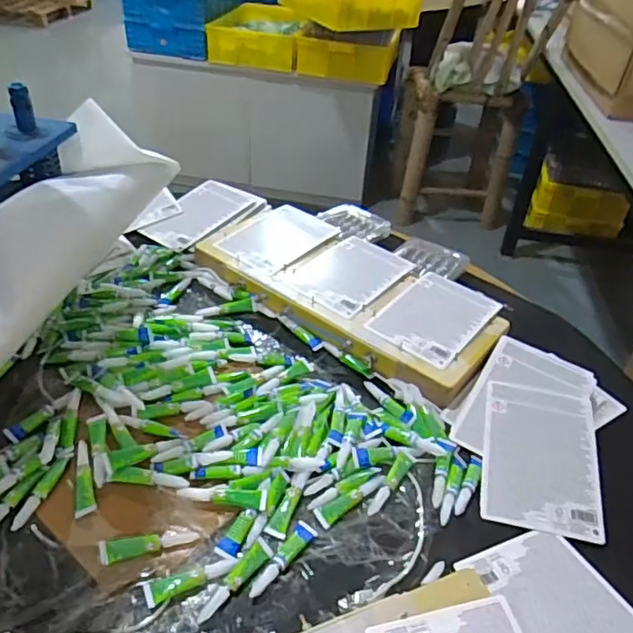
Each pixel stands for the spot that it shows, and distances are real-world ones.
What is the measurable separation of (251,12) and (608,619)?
8.747ft

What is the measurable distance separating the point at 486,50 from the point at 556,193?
0.704m

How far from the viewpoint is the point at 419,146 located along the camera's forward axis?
2.379 metres

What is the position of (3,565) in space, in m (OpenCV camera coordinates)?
(-0.266, 0.212, 0.494)

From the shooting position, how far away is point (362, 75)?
90.60 inches

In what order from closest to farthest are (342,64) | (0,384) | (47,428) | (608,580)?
(608,580)
(47,428)
(0,384)
(342,64)

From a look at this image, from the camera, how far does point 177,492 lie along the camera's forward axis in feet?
1.775

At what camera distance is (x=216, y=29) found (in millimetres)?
2311

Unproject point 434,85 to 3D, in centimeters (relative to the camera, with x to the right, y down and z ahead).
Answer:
(46.2, -89.9, 226.6)

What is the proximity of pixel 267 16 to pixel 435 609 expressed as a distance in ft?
8.507

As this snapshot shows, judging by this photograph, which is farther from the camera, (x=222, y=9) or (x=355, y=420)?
(x=222, y=9)

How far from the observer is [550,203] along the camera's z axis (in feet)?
8.266

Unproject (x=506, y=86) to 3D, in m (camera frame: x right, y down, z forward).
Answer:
(0.737, -0.893, 2.260)

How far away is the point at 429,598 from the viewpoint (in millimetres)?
462

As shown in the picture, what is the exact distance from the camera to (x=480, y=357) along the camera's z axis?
700 mm

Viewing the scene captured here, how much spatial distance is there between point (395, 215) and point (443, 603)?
226.8 centimetres

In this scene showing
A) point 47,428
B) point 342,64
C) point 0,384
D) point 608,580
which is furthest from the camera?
point 342,64

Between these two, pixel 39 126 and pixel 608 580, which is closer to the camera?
pixel 608 580

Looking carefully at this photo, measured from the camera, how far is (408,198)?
2539mm

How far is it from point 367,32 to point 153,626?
2173 mm

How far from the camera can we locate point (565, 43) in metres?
1.974

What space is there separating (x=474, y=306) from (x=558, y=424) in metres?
0.192

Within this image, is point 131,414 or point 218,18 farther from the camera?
point 218,18
